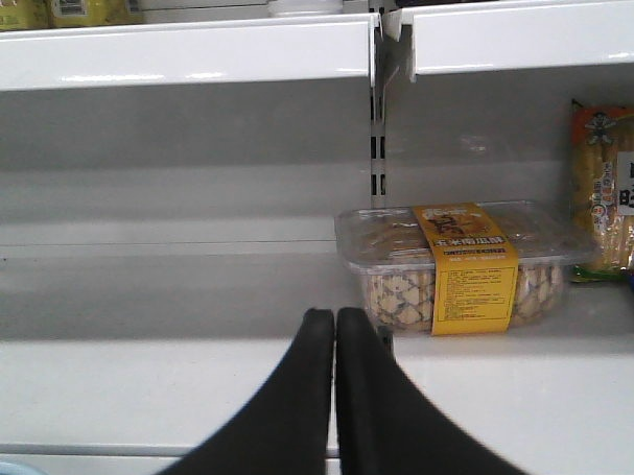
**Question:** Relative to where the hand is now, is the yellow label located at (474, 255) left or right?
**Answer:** right

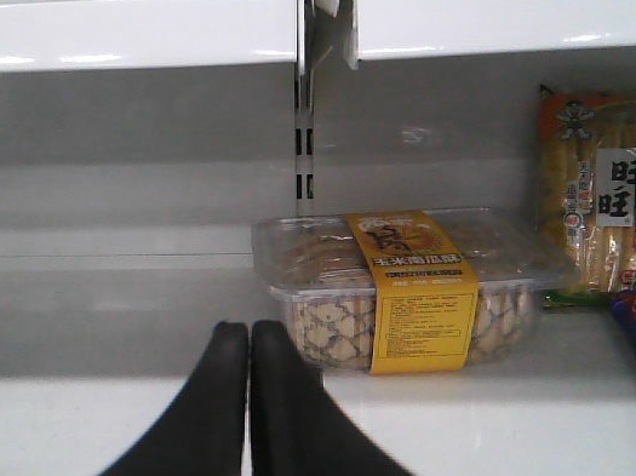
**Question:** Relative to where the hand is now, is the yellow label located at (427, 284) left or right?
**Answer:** right

